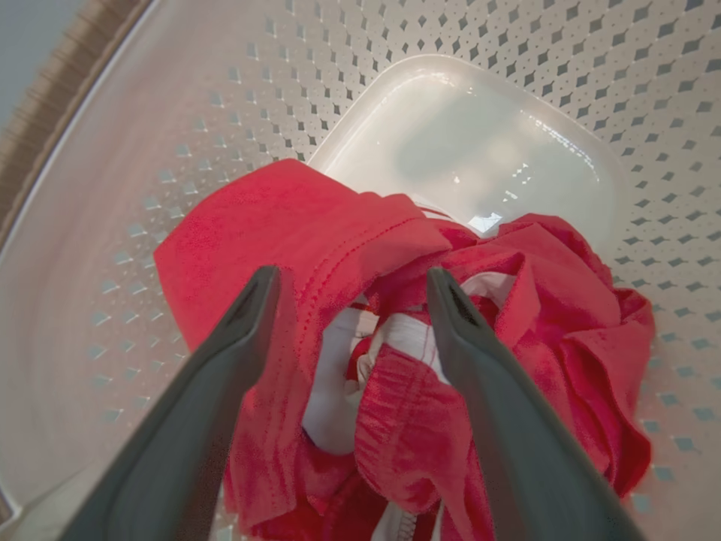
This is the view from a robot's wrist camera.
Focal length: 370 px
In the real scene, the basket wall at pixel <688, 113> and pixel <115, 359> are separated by 29.3 cm, point to point.
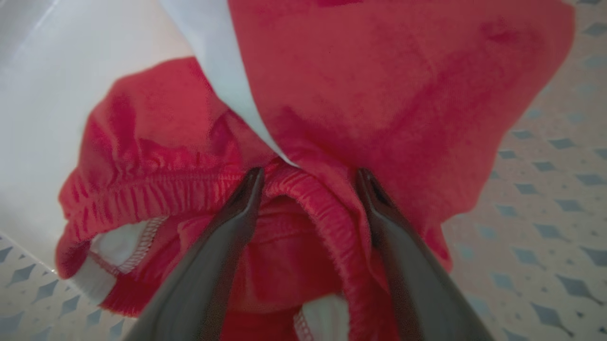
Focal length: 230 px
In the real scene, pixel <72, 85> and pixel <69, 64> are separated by 1.1 cm, point to point.
